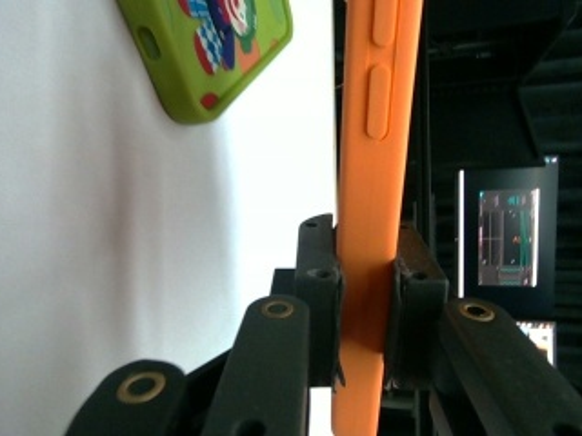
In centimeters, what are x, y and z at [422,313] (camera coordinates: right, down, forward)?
(2.6, 1.9, 7.5)

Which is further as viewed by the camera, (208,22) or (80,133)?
(208,22)

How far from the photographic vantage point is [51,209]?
0.376 feet

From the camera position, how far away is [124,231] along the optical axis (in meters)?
0.140

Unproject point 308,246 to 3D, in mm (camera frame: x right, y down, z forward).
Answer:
(4, 6, 90)

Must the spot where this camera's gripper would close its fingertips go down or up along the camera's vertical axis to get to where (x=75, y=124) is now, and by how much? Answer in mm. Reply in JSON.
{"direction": "up", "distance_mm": 37}

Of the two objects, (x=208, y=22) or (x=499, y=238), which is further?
(x=499, y=238)

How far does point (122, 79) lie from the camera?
0.461 feet

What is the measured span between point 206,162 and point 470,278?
174.3 cm

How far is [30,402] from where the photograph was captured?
0.108m

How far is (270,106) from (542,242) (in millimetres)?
1679

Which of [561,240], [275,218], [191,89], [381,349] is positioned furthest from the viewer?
[561,240]

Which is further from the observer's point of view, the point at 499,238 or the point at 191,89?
the point at 499,238

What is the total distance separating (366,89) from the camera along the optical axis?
2.86 inches

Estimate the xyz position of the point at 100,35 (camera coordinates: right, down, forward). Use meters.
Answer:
(-0.062, -0.060, 0.132)

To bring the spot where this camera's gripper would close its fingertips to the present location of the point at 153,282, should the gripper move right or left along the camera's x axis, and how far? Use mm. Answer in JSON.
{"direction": "left", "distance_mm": 68}

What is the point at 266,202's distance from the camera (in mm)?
255

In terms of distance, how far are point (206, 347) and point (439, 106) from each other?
1561 mm

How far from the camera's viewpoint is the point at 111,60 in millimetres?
136

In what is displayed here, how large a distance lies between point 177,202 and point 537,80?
2061 mm

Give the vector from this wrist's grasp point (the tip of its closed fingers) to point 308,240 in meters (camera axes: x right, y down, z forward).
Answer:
(-0.011, -0.003, -0.019)

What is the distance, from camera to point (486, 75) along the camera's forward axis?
1.498m

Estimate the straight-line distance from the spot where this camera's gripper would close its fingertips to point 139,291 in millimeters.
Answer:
80

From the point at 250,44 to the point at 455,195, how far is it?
1543 millimetres

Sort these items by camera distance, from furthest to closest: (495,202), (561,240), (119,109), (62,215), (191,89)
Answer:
1. (561,240)
2. (495,202)
3. (191,89)
4. (119,109)
5. (62,215)

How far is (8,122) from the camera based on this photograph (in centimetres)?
10.4

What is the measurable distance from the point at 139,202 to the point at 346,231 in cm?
9.4
